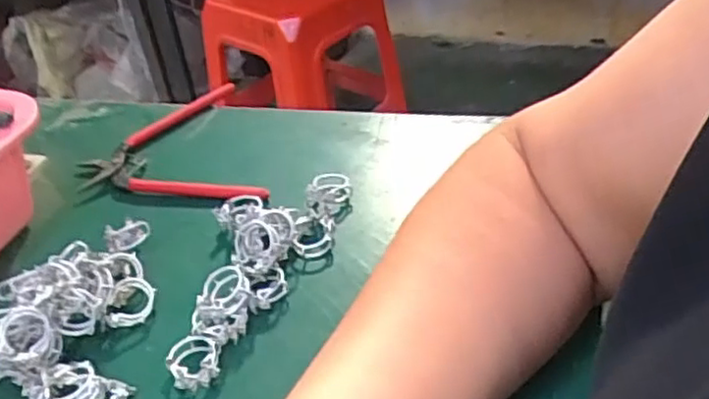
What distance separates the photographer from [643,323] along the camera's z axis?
0.686 feet

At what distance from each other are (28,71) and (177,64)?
1.662 feet

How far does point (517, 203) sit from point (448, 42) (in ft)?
6.238

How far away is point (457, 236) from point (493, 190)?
1.16 inches

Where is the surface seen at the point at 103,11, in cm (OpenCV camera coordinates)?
(-67.4, -50.5, 183.8)

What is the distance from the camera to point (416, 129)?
49.6cm

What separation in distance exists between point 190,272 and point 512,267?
0.210 meters

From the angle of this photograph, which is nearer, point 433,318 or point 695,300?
point 695,300

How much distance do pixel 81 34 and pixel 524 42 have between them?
4.100 feet

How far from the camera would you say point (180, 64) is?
1563mm

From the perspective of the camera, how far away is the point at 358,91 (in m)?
1.728

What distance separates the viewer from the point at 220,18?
4.153ft

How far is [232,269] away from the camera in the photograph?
370 mm

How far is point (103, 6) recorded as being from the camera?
1830 mm

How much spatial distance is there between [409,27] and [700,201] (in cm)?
195.0

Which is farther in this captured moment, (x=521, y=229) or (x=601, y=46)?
(x=601, y=46)

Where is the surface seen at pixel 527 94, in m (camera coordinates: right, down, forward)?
(0.507, -0.306, 2.002)

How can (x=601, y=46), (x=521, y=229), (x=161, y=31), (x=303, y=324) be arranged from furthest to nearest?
(x=601, y=46) → (x=161, y=31) → (x=303, y=324) → (x=521, y=229)

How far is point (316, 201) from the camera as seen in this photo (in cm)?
42.6

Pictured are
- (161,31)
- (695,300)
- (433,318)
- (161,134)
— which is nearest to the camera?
(695,300)

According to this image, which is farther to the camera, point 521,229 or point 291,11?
point 291,11

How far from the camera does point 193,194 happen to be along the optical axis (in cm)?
45.3

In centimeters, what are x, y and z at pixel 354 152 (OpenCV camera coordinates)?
(0.0, -3.3, 47.7)
